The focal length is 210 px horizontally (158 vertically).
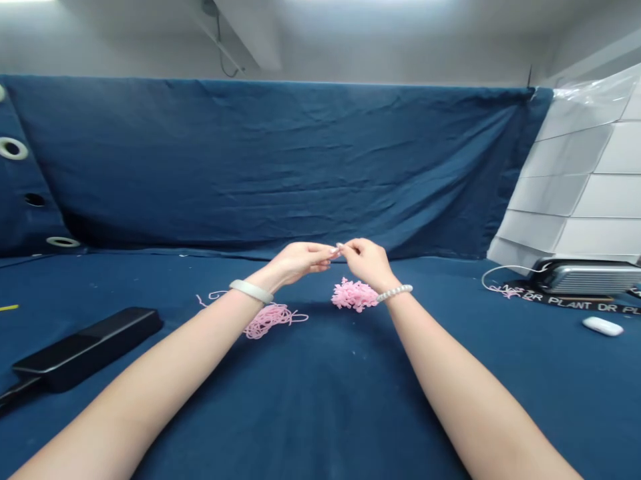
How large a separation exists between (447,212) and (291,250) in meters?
0.579

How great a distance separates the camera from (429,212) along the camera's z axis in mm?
647

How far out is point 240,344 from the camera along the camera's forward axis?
34.9 centimetres

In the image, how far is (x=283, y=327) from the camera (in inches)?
15.46

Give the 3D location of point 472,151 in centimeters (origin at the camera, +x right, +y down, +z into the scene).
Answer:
(43.3, -33.7, 55.7)

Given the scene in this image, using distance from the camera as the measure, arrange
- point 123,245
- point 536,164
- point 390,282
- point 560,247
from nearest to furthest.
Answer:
point 390,282 < point 560,247 < point 536,164 < point 123,245

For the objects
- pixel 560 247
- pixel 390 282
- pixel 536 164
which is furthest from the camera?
pixel 536 164

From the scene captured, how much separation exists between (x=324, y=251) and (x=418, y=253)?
536 millimetres

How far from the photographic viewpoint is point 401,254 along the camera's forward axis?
2.469 ft

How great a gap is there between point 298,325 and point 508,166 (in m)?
0.806

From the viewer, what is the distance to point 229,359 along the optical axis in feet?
1.056

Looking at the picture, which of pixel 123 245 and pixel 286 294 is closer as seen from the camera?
pixel 286 294

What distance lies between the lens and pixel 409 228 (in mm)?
672

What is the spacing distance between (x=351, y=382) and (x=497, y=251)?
752 mm

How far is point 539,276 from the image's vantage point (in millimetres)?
462

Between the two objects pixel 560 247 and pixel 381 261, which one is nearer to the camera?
pixel 381 261

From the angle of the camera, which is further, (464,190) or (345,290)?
(464,190)

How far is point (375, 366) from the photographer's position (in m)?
0.298

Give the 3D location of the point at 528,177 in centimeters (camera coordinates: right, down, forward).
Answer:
(60.9, -24.3, 55.5)

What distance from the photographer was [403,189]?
2.089 ft

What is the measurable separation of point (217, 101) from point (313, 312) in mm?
733

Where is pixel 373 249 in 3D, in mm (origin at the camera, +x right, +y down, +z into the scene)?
(82, 21, 319)

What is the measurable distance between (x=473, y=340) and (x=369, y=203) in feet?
1.714
